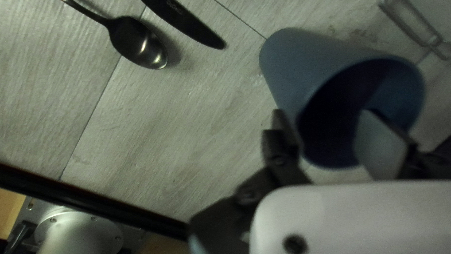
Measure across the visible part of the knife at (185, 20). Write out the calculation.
Physical size ≈ 2.1 cm
Endpoints: (178, 29), (191, 13)
Size in pixels = √((191 - 178)² + (29 - 13)²) = 21 px
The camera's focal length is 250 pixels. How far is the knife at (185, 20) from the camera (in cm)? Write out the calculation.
Distance = focal length · physical size / size in pixels = 250 · 2.1 / 21 = 25.0 cm
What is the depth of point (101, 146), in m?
0.327
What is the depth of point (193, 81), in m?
0.295
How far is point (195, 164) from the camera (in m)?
0.362
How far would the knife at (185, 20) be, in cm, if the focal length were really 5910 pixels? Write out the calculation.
Distance = focal length · physical size / size in pixels = 5910 · 2.1 / 21 = 591.0 cm
